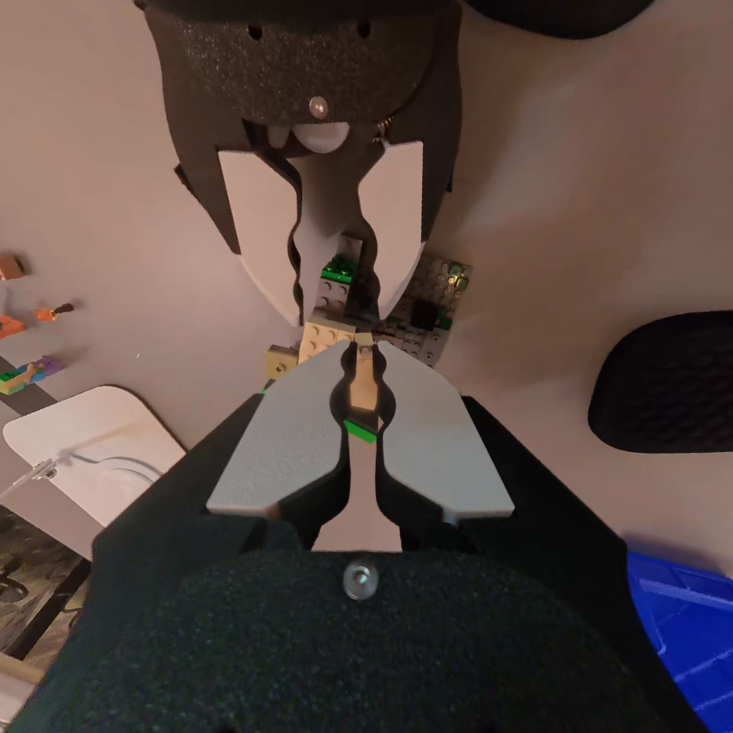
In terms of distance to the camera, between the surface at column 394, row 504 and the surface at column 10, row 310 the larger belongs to the surface at column 10, row 310.
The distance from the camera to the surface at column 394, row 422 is 3.3 inches.
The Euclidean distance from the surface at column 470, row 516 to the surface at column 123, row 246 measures 11.1 inches.
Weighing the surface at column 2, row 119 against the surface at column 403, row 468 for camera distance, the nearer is the surface at column 403, row 468.
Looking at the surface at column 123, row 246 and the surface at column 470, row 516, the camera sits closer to the surface at column 470, row 516.
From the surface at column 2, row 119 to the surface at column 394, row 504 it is 12.7 inches.
